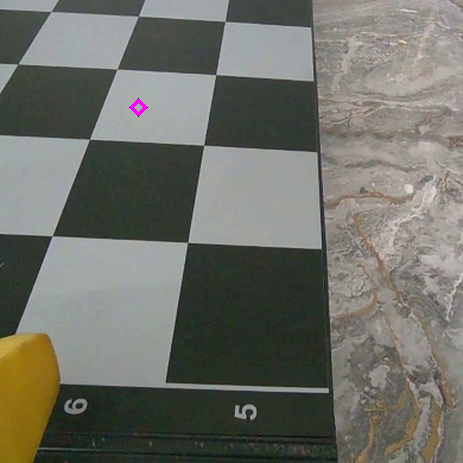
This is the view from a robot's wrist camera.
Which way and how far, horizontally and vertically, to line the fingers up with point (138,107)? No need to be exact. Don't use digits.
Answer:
left by five centimetres / up by two centimetres
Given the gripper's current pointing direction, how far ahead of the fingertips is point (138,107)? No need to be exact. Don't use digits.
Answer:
ten centimetres
